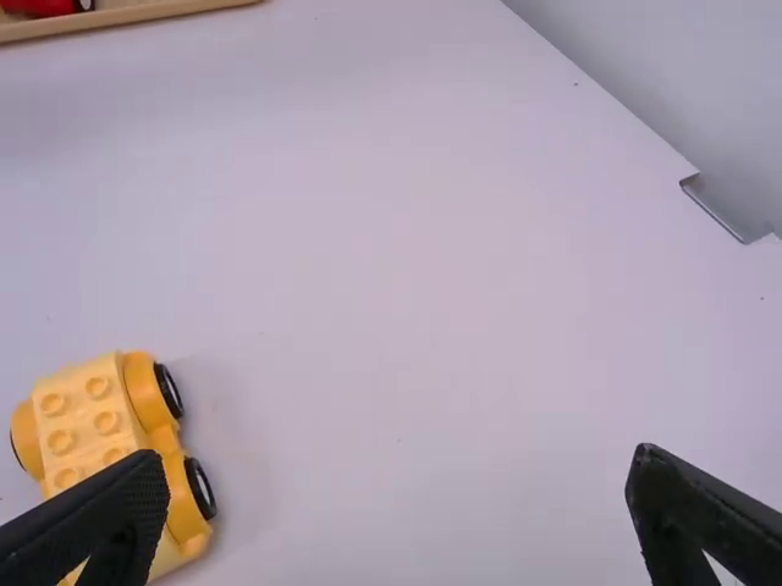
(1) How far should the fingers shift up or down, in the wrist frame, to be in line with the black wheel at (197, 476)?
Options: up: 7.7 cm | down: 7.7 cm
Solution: down: 7.7 cm
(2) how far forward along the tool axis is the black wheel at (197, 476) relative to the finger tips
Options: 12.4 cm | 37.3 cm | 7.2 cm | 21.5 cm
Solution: 7.2 cm
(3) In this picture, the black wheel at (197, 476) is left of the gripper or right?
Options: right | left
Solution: left
